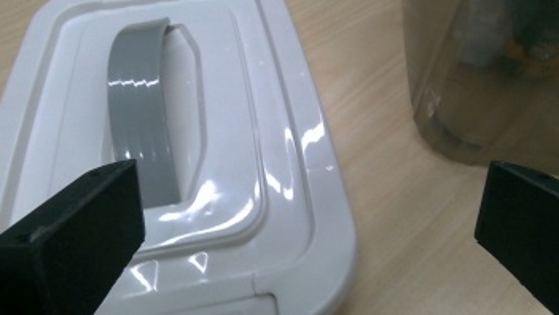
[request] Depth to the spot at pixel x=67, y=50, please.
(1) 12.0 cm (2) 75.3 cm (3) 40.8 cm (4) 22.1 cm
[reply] 4
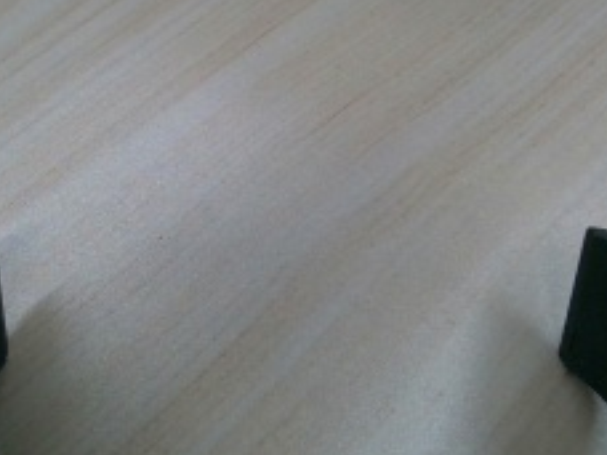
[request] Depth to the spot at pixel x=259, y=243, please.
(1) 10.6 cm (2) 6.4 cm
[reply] 1
